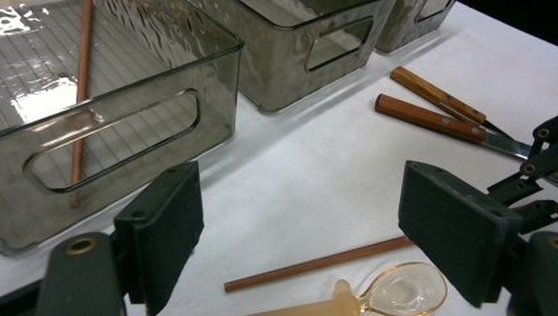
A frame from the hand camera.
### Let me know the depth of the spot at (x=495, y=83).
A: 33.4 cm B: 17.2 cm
A

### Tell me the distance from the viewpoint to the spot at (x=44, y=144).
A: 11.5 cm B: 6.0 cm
A

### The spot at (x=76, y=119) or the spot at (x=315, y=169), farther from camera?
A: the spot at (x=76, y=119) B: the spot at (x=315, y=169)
B

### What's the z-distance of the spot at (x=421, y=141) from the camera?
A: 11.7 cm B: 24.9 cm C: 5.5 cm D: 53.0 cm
B

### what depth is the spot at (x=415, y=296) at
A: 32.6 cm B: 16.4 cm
B

